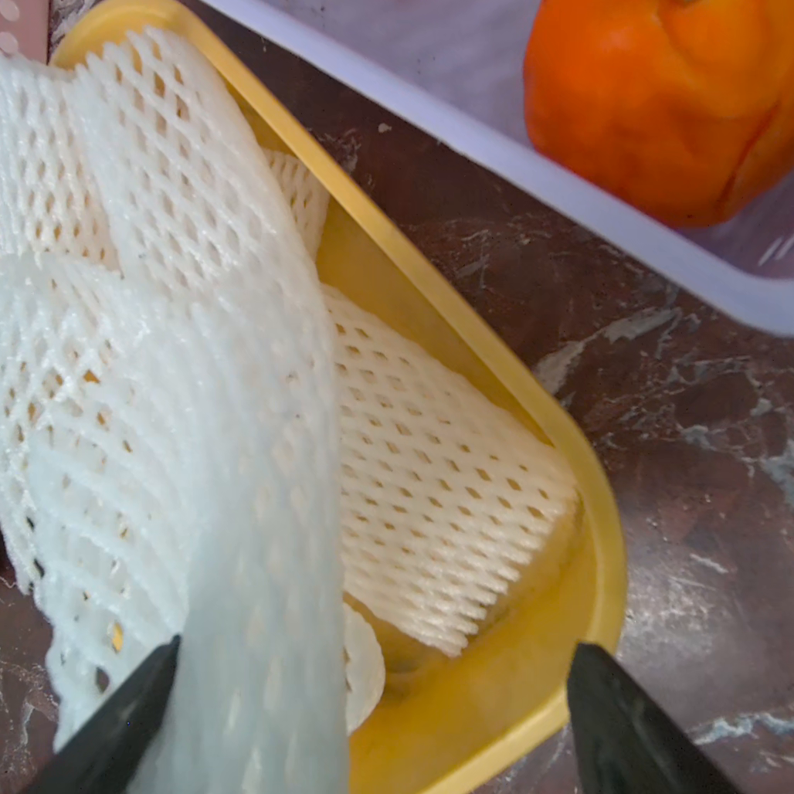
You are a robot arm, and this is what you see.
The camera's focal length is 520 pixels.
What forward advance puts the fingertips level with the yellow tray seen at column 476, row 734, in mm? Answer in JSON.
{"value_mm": 20}
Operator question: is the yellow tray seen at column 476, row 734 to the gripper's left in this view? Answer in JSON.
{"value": false}
